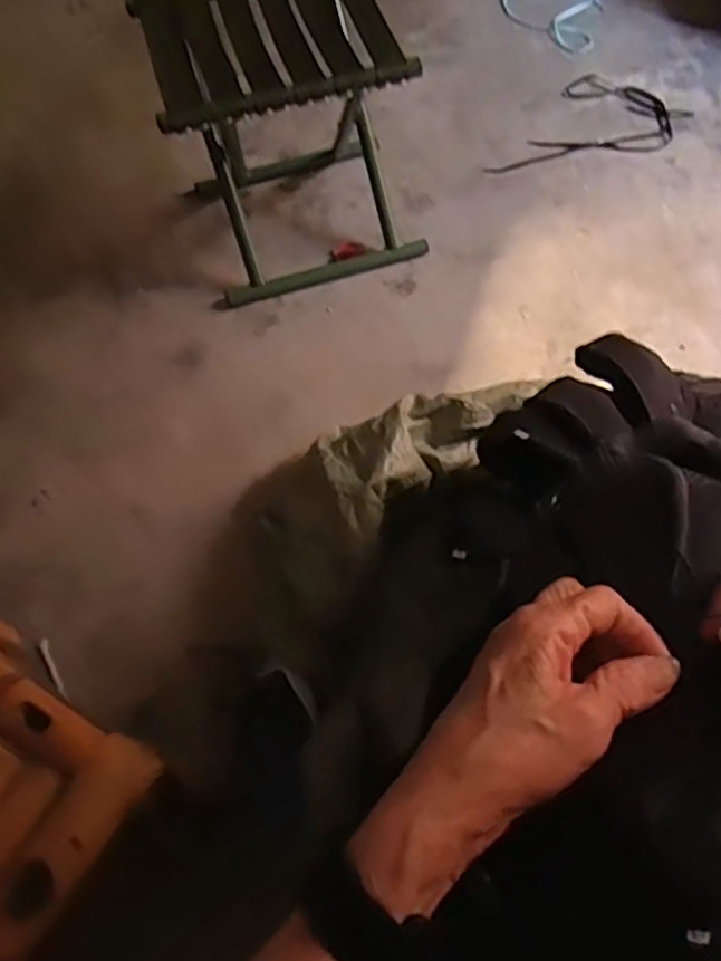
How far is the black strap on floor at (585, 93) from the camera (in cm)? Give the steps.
Endpoints: (487, 168), (672, 140)
Actual span ≈ 31.0 cm
Span in pixels = √((672 − 487)² + (168 − 140)²) = 187 px
Focal length ≈ 730 px
Distance from the camera = focal length × actual span / span in pixels = 730 × 31.0 / 187 = 121.0 cm
